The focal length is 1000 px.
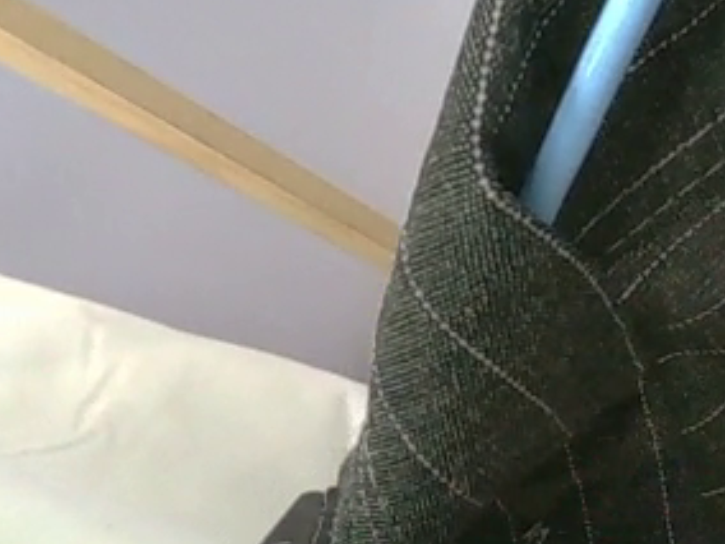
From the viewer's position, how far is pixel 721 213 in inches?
4.35

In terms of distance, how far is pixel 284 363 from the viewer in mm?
371

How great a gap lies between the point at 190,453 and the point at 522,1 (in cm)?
25.1

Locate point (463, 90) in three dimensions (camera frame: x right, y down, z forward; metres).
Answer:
(0.009, -0.016, 0.090)

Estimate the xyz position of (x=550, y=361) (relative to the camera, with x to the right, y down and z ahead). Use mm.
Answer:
(18, 9, 94)

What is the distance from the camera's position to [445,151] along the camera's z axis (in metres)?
0.091

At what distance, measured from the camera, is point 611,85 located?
9.1 cm

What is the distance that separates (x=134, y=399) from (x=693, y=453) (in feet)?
0.742

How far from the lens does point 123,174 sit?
457mm

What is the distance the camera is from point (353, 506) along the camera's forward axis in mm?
101

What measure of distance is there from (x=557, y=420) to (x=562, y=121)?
0.029 metres

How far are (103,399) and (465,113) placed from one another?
0.247m

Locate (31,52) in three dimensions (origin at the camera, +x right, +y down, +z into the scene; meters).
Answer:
(-0.099, -0.065, 0.314)

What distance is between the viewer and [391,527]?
97mm

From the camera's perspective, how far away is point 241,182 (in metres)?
0.374

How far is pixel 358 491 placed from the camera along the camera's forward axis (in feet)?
0.326

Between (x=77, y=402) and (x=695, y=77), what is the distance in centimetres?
24.5

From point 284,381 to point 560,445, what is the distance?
26.6cm
